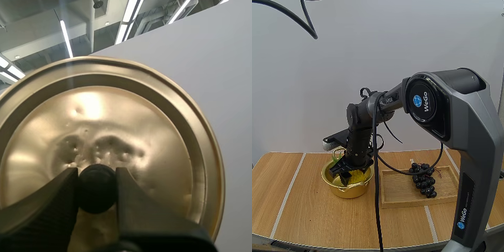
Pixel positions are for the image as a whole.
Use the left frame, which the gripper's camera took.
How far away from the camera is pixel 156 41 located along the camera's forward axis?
223mm

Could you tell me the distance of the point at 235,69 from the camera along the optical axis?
0.23 metres

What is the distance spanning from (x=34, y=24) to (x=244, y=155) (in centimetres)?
51.4

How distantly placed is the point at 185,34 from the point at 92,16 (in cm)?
35.1

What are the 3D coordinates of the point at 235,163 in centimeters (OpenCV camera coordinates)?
(11.2, 3.8, 21.3)

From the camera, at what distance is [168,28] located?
22.8 cm

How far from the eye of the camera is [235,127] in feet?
0.72

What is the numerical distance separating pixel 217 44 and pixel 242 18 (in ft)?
0.16

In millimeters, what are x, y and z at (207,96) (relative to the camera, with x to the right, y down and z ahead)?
(88, -32, 223)

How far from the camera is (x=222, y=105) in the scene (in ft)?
0.73

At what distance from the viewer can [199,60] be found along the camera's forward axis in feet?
0.74

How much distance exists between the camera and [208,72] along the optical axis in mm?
226

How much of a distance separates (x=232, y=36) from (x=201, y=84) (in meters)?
0.07

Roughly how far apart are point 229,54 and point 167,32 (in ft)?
0.24

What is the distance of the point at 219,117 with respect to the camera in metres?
0.22

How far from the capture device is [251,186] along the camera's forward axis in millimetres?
209

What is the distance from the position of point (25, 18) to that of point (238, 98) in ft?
1.64

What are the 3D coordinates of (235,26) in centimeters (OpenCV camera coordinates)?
(12.7, -11.6, 24.0)
